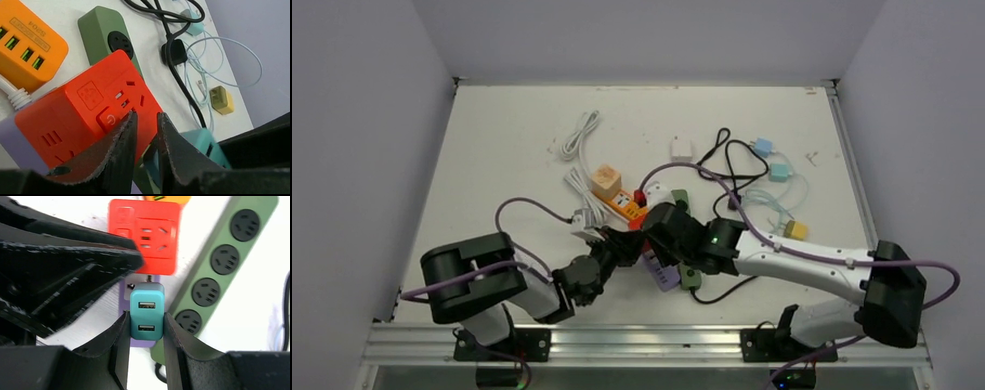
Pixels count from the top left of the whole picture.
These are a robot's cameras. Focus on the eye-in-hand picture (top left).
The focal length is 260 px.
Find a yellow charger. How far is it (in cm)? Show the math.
Location: (221, 99)
Endpoints: (219, 86), (224, 115)
Span in pixels = √((224 − 219)² + (115 − 86)²) = 29 px
Real span ≈ 5.8 cm
Distance from the camera = focal length × real span ÷ span in pixels = 260 × 5.8 ÷ 29 = 52.0 cm
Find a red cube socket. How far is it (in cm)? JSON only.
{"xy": [85, 110], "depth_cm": 13.0}
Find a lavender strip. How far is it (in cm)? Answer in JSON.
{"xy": [13, 137], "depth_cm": 15.6}
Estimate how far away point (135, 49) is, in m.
0.35
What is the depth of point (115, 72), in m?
0.16
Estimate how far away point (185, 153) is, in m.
0.09
